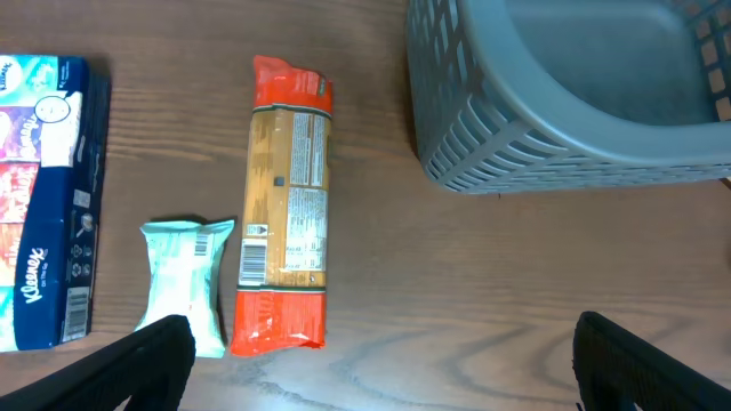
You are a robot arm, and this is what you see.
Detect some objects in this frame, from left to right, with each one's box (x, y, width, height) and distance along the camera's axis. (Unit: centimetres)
- blue tissue box: [0, 55, 111, 297], 33.2 cm
- light green tissue packet: [136, 220, 99, 137], 33.9 cm
- orange snack package: [231, 56, 101, 300], 34.5 cm
- gray plastic basket: [407, 0, 324, 194], 13.9 cm

